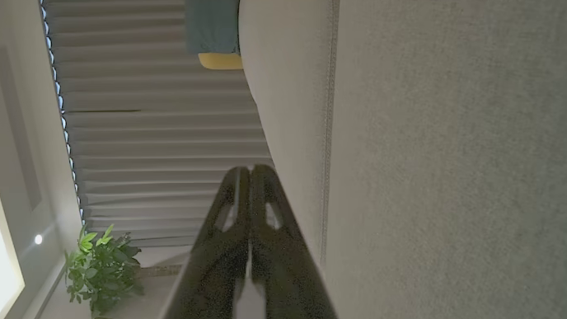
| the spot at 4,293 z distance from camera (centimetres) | 334 |
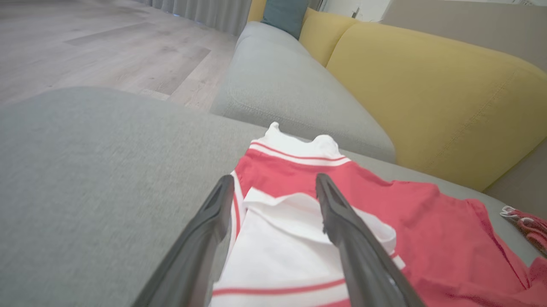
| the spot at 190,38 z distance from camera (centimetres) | 218 |
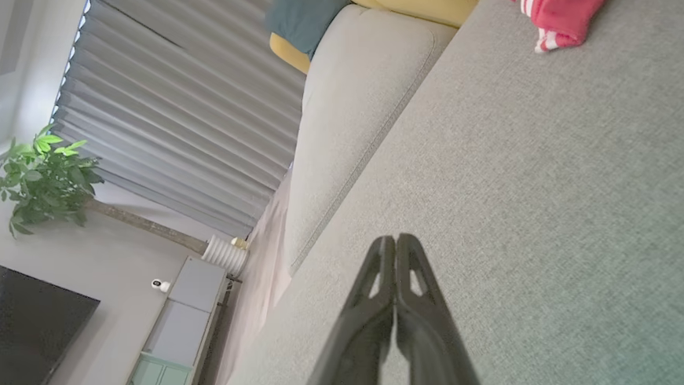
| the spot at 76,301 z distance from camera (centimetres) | 281 |
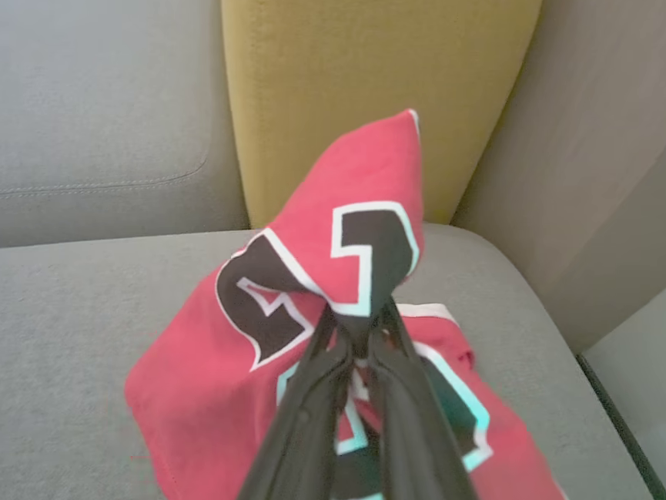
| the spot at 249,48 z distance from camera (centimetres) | 37 |
